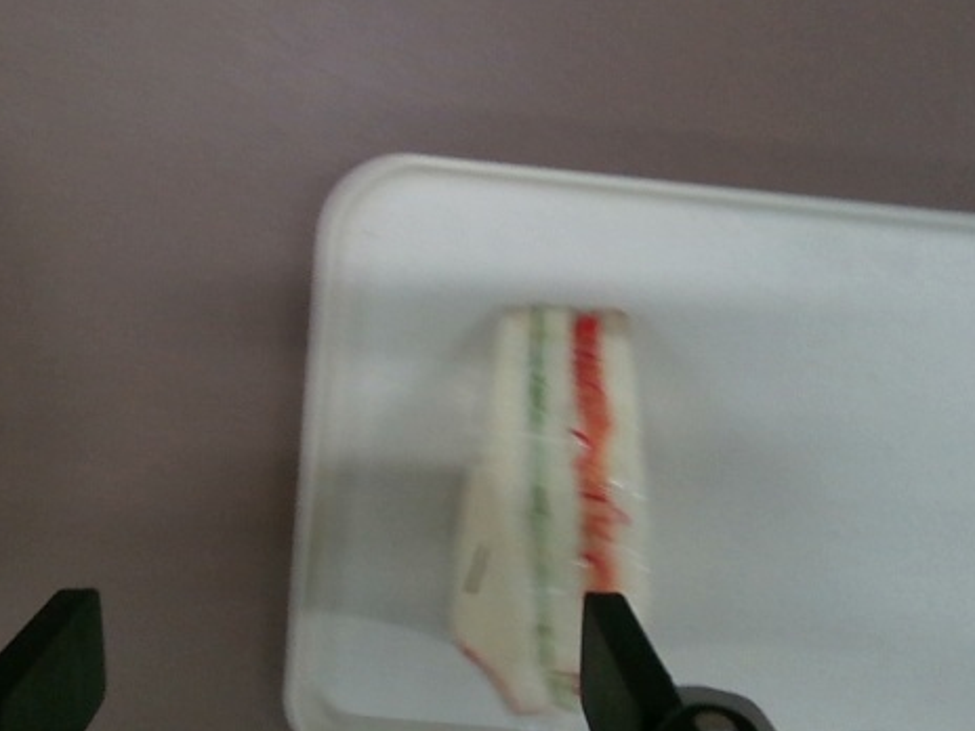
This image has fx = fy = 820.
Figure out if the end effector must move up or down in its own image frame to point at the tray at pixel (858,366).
The gripper should go up.
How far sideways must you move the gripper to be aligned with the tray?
Just about 194 mm right.
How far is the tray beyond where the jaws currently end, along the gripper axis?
166 mm forward.
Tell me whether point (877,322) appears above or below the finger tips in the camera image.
In the camera image, point (877,322) is above the finger tips.
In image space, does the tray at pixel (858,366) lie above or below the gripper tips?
The tray at pixel (858,366) appears above the gripper tips in the camera image.
